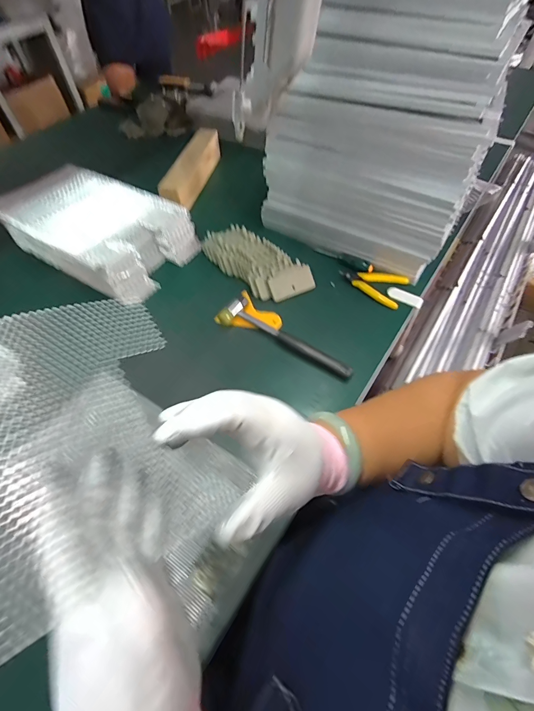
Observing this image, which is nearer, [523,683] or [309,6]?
[523,683]

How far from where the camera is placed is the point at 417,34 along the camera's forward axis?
1.415 feet

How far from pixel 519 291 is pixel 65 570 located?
1051mm

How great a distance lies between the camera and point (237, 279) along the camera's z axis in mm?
652

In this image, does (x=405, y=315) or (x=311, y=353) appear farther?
(x=405, y=315)

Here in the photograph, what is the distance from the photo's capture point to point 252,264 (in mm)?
621

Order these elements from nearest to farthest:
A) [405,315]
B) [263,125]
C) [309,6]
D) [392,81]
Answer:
[309,6] < [263,125] < [392,81] < [405,315]

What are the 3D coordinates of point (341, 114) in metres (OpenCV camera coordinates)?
(0.110, -0.356, 0.504)

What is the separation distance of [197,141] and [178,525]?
84.4 centimetres

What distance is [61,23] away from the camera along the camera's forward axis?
1.854 m

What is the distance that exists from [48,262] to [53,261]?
0.024m

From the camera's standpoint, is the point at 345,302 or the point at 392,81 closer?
the point at 392,81

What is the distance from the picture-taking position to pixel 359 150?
527 mm

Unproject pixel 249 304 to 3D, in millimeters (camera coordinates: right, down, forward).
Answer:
(-30, -89, 597)

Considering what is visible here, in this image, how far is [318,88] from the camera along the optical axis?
0.499 metres

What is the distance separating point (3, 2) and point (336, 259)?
7.958 ft

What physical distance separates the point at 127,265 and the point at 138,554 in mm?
495

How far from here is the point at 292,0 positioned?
0.815ft

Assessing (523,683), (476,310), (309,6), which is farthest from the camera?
(476,310)

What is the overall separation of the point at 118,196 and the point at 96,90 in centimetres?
211.2

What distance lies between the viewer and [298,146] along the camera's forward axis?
575 millimetres

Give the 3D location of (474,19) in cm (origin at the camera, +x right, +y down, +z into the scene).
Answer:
(24.0, -38.9, 39.6)

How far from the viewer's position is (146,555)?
0.223 m
